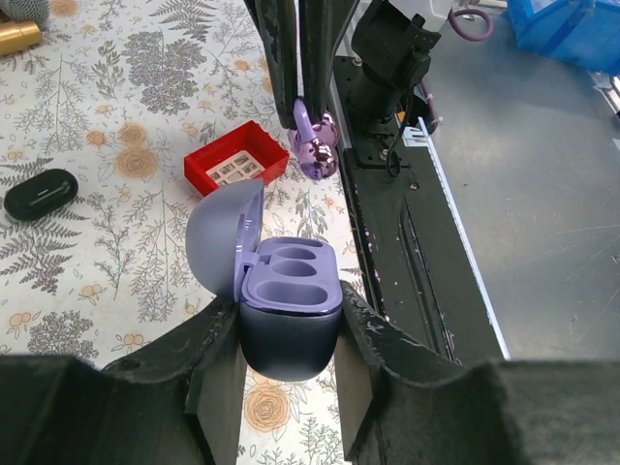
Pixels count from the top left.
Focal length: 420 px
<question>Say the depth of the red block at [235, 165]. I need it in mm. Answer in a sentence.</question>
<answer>Relative to the camera, the red block at [235, 165] sits at a depth of 481mm.</answer>
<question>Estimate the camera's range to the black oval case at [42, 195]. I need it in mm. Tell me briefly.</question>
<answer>The black oval case at [42, 195] sits 384mm from the camera.</answer>
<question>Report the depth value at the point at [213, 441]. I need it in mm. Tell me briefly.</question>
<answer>The depth of the point at [213, 441] is 82mm.</answer>
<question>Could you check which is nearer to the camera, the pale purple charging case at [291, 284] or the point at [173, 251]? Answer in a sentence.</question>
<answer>Of the pale purple charging case at [291, 284] and the point at [173, 251], the lower depth value goes to the pale purple charging case at [291, 284].</answer>
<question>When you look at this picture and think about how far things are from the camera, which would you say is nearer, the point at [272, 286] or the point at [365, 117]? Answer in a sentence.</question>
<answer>Between the point at [365, 117] and the point at [272, 286], the nearer to the camera turns out to be the point at [272, 286].</answer>
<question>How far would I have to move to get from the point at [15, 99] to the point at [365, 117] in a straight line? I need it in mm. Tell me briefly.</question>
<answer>Straight-line distance, the point at [15, 99] to the point at [365, 117]: 416mm.</answer>
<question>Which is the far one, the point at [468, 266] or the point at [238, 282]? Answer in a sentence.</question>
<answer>Between the point at [468, 266] and the point at [238, 282], the object deeper in the scene is the point at [468, 266].</answer>
